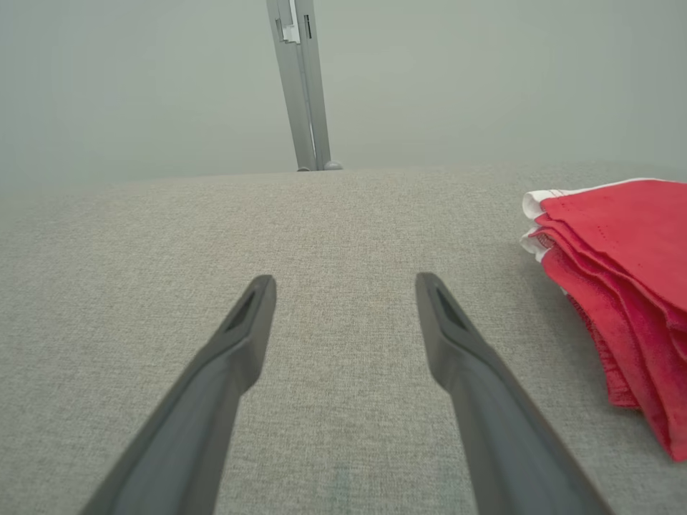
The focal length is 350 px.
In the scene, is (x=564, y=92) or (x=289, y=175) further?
(x=564, y=92)

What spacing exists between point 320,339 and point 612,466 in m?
0.156

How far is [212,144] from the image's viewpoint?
681 mm

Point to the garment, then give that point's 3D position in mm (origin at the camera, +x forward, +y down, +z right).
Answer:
[677, 285], at (150, 12, 143)

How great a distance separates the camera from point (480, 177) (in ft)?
1.174

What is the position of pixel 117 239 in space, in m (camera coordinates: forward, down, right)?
(0.327, -0.017, -0.219)

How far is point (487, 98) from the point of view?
22.78 inches

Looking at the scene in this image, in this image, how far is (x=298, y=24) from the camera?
21.30 inches

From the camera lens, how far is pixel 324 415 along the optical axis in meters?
0.183

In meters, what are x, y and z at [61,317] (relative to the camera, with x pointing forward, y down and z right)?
(0.253, 0.046, -0.214)

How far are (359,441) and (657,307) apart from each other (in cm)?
14.4

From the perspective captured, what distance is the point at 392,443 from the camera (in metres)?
0.172

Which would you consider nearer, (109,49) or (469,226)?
(469,226)

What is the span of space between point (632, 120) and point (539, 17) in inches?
9.03

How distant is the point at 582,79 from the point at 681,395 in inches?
22.26

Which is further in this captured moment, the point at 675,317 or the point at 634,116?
the point at 634,116

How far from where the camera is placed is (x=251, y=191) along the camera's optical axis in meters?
0.375

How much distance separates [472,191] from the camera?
0.339 m
